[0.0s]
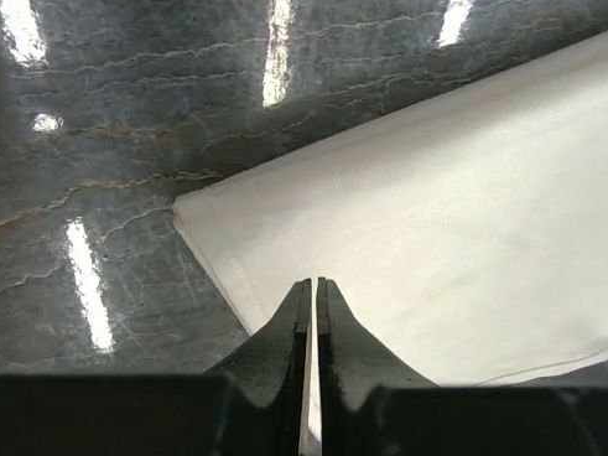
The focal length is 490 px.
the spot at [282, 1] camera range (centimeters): 12.1
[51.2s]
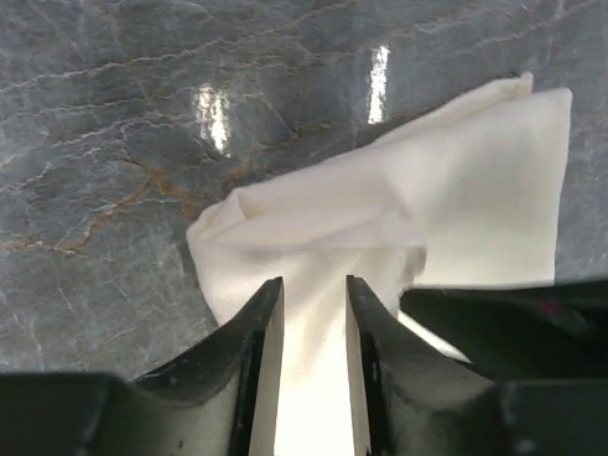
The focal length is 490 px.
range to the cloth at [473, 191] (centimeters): 20.7
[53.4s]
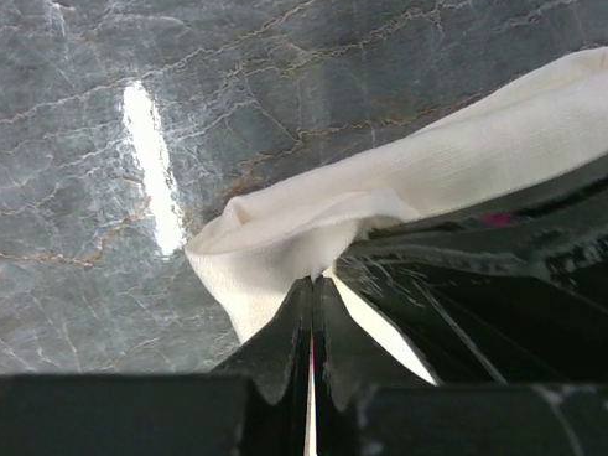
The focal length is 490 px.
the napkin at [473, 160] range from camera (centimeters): 15.2
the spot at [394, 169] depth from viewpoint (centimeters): 15.7
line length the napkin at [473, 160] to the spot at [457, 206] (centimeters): 1.6
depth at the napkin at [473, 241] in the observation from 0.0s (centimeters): 20.6
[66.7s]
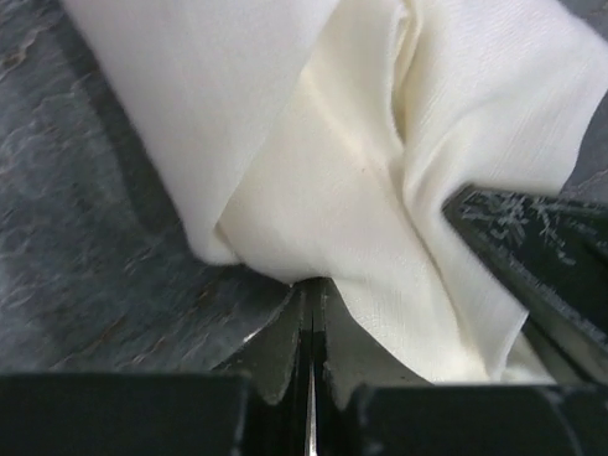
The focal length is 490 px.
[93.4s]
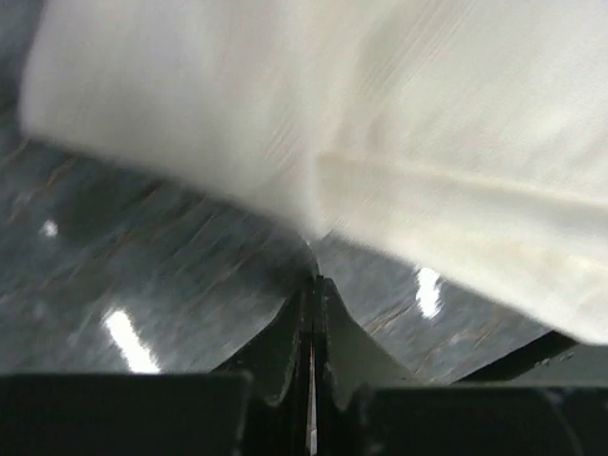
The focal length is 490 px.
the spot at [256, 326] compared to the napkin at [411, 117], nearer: napkin at [411, 117]
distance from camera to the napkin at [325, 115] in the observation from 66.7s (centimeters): 12.9
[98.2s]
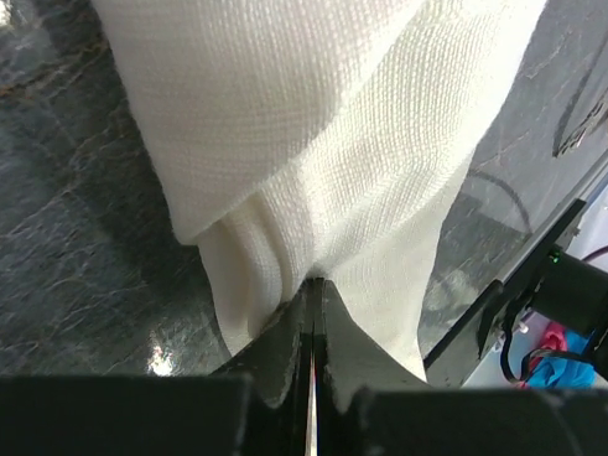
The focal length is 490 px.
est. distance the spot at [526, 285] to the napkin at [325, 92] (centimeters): 40.1
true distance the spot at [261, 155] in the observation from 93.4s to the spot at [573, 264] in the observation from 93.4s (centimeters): 12.9
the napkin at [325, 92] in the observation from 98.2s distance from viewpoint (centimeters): 8.8
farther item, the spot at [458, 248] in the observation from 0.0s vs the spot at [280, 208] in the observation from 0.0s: spot at [458, 248] in the observation from 0.0s
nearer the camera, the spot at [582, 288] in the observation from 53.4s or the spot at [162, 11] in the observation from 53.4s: spot at [582, 288] in the observation from 53.4s
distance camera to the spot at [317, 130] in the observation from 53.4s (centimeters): 16.5
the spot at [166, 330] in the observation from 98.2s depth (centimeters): 12.2
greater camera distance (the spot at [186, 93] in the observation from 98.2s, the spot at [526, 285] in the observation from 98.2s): spot at [526, 285] in the observation from 98.2s
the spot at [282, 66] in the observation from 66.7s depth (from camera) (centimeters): 11.7
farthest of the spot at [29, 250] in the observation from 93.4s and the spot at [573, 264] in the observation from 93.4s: spot at [573, 264] in the observation from 93.4s
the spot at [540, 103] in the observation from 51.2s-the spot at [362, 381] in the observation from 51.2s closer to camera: spot at [362, 381] in the observation from 51.2s
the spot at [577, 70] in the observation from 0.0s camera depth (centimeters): 15.2
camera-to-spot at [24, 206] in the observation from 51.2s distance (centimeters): 15.3
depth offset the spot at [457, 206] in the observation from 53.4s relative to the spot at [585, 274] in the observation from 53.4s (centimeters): 7.9
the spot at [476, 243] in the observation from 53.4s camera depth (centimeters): 10.1
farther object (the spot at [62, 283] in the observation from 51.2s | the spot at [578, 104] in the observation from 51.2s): spot at [578, 104] in the observation from 51.2s
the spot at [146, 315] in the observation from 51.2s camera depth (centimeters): 18.4
